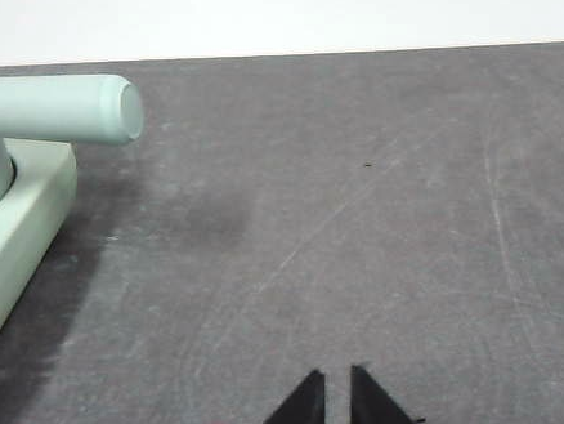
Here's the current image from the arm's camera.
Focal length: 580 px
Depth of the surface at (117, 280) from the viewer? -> approx. 349 mm
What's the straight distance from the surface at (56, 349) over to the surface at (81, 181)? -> approx. 185 mm
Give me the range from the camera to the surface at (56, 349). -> approx. 302 mm
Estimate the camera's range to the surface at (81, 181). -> approx. 458 mm
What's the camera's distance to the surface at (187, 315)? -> approx. 320 mm
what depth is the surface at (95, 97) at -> approx. 267 mm
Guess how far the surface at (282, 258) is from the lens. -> approx. 360 mm
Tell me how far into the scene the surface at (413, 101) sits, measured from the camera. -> approx. 571 mm
